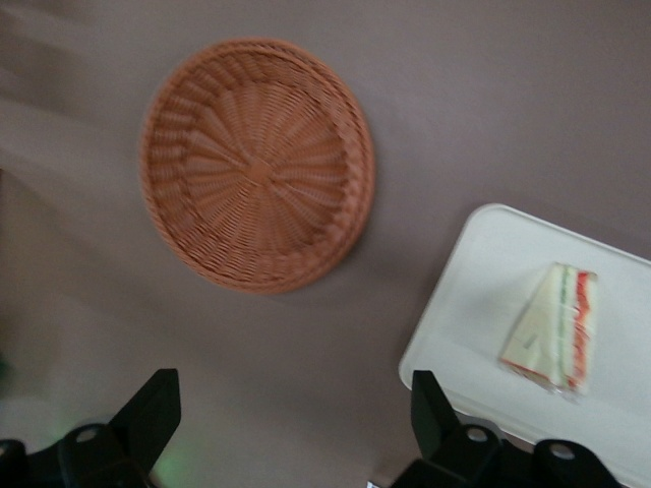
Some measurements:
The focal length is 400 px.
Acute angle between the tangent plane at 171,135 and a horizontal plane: 54°
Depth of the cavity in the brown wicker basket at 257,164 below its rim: 5.1cm
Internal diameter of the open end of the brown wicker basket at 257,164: 27.5cm
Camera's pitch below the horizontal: 74°
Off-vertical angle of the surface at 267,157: 89°
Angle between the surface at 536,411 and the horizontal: 1°
